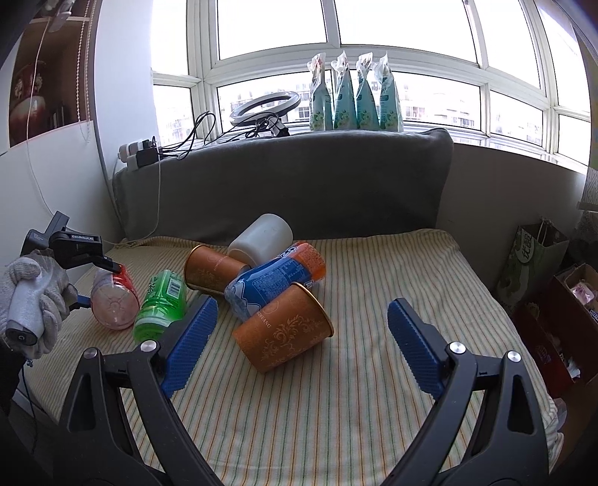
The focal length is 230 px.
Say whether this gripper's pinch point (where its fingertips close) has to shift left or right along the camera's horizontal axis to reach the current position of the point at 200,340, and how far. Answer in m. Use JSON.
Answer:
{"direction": "left", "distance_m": 0.047}

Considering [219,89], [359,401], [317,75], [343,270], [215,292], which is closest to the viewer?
[359,401]

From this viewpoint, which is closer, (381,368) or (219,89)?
(381,368)

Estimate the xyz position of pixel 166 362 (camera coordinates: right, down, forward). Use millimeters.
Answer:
(-48, 44, 63)

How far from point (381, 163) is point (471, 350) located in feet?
1.127

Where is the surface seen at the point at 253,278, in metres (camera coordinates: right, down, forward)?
(-0.053, 0.046, 0.252)

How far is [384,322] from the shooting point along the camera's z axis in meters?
0.245

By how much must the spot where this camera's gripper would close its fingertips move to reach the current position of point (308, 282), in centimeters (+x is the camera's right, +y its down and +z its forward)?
(0.8, 2.2, 15.9)

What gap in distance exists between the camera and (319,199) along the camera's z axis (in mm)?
438

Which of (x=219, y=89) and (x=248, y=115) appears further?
(x=219, y=89)

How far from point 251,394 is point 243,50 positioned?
1.375m

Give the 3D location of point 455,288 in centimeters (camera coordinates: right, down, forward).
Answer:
(21.6, 7.2, 26.4)

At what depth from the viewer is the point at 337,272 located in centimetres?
34.1

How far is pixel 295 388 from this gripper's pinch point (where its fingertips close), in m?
0.125

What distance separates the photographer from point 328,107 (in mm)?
516

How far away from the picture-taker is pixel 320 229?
464mm

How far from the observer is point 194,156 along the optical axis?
427mm

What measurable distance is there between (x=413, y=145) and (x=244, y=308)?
39.3cm

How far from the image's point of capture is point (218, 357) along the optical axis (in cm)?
22.4

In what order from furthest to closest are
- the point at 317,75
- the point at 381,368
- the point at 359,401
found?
the point at 317,75
the point at 381,368
the point at 359,401

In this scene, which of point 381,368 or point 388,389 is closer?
point 388,389

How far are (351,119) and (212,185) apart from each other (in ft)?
1.240

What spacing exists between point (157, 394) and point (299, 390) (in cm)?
17.6

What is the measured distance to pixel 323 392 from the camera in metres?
0.180

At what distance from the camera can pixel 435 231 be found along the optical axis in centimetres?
38.5

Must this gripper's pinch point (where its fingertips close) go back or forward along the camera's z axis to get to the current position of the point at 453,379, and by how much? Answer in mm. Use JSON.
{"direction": "back", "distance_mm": 78}

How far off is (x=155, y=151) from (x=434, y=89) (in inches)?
51.72
